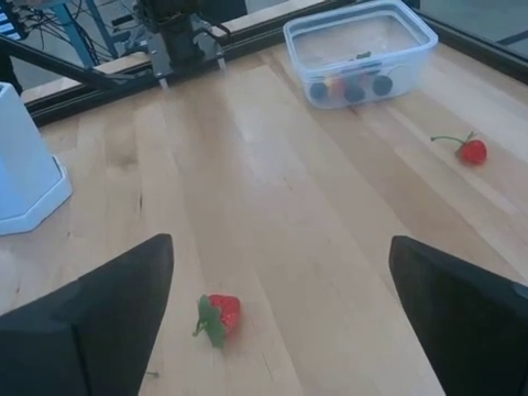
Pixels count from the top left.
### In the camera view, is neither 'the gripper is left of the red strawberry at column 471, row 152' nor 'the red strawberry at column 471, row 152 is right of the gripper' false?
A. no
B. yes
B.

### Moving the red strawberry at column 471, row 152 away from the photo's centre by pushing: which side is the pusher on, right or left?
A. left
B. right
A.

